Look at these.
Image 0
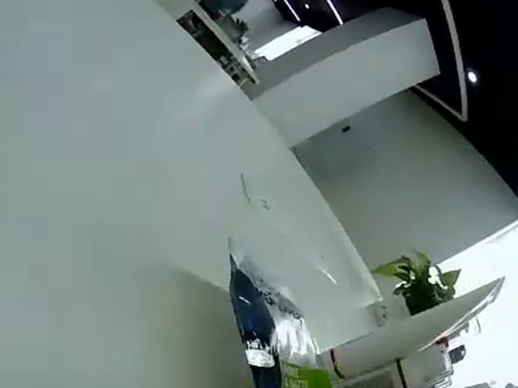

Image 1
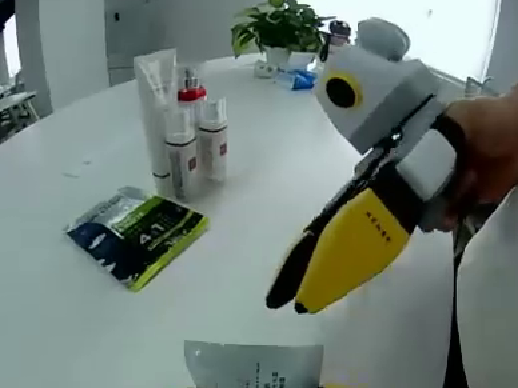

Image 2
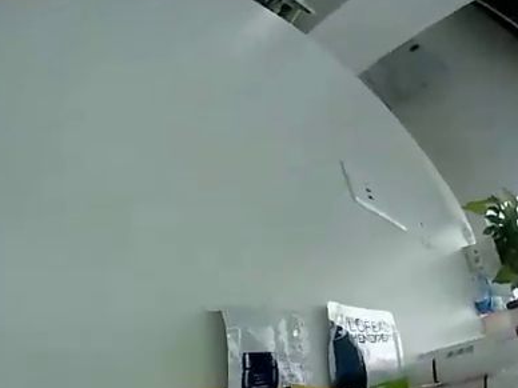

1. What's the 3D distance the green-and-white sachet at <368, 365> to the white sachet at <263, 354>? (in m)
~0.097 metres
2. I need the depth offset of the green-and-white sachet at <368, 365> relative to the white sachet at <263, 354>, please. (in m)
~0.040 metres
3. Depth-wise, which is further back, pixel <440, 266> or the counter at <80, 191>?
pixel <440, 266>
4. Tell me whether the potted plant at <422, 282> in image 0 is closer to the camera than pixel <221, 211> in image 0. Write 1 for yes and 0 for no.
0
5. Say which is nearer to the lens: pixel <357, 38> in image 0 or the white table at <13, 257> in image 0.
the white table at <13, 257> in image 0
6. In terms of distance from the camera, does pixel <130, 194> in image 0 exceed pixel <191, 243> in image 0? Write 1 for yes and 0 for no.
0
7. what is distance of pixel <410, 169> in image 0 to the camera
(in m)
~2.747 metres
